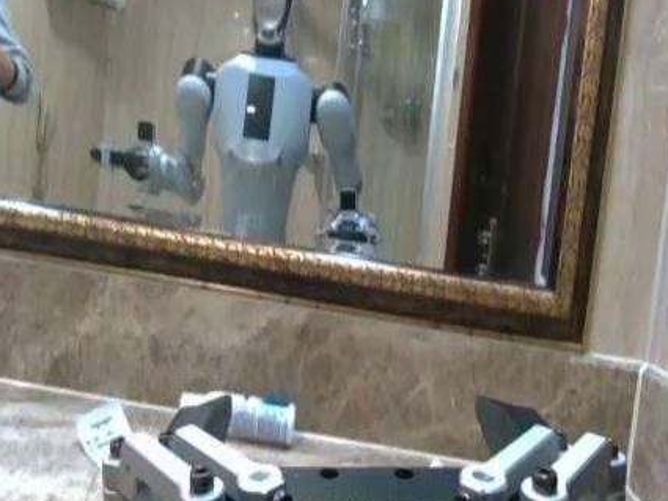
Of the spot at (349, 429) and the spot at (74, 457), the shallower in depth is the spot at (74, 457).
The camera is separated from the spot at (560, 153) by 24 in.
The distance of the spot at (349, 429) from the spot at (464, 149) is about 48 in.
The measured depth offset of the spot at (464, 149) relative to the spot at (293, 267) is 43 in.
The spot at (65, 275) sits 26 in from the camera.
